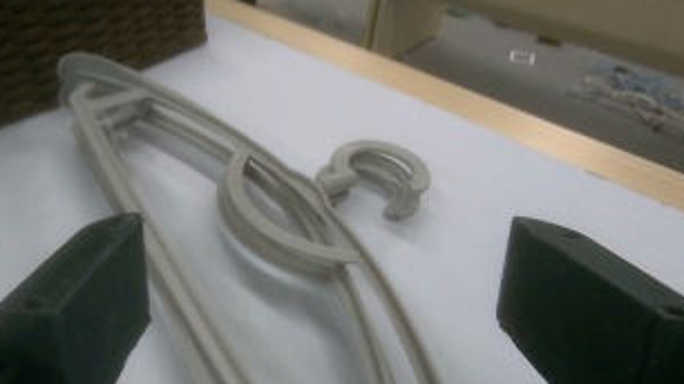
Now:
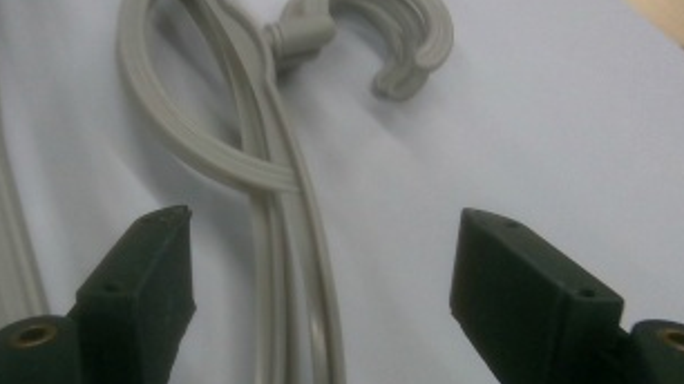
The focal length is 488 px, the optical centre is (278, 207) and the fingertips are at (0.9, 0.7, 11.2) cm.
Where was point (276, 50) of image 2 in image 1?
[325, 189]
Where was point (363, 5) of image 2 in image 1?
[367, 169]
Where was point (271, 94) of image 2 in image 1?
[330, 211]
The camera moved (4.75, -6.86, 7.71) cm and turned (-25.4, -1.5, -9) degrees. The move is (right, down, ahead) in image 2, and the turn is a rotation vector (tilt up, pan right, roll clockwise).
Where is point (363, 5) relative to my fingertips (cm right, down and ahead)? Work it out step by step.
In image 1: (367, 169)
Lens distortion: small
Corrected for the turn = (367, 169) rotated by (25.4, 1.5, 9) degrees = (418, -54)
Shift in y = -54 - 5 = -59 px
Pixels from centre = -54 - 207 = -261 px
Depth = (focal length * move down - pixels from centre * move ahead) / shift = (488 * (-6.86) - (-261) * 7.71) / (-59) = (-3347.68 - (-2012.31)) / (-59) = -1335.37 / (-59) = 22.6 cm
Right of the camera = (x - centre x) * depth / focal length = (363 - 278) * 22.6 / 488 = 3.9 cm
Down from the camera = (y - centre y) * depth / focal length = (5 - 207) * 22.6 / 488 = -9.4 cm
Offset = (right, down, depth) - fingertips = (3.9, -9.4, 22.6) - (0.9, 0.7, 11.2) = (3.0, -10.1, 11.4) cm
Between the fingers? no
